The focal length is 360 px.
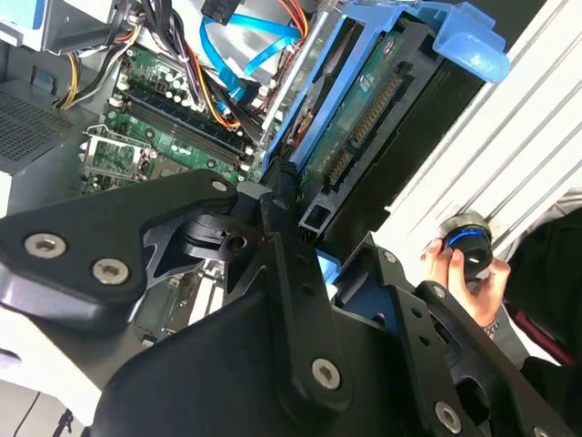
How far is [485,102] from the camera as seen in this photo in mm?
398

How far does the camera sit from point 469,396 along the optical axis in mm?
96

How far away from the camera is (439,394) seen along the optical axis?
72mm

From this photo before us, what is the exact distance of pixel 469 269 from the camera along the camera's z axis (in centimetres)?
46.0

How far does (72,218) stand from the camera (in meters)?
0.073

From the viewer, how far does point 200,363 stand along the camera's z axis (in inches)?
2.46

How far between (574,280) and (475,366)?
762 millimetres

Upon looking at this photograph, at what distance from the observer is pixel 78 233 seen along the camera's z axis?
0.231 feet

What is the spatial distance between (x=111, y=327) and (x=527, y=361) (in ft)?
2.811

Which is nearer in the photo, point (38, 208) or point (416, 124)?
point (38, 208)

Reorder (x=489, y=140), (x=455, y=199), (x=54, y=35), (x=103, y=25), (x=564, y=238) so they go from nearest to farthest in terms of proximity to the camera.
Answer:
(x=54, y=35)
(x=103, y=25)
(x=489, y=140)
(x=455, y=199)
(x=564, y=238)

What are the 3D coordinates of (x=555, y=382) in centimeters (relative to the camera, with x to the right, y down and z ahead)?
(47.4, 29.5, 63.5)

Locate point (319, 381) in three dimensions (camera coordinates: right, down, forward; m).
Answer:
(0.005, 0.028, 0.062)

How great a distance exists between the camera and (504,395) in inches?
3.44

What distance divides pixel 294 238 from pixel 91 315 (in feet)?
0.174

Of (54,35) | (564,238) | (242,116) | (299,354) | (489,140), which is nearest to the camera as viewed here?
(299,354)

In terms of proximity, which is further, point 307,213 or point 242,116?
point 242,116

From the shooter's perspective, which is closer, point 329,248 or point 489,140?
point 329,248

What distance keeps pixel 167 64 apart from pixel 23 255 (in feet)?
1.148

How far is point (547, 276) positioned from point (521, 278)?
0.056m

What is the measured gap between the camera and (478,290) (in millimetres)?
483

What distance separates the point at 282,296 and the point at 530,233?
82.1 cm

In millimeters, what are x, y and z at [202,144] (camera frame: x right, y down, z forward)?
(-97, -81, 401)
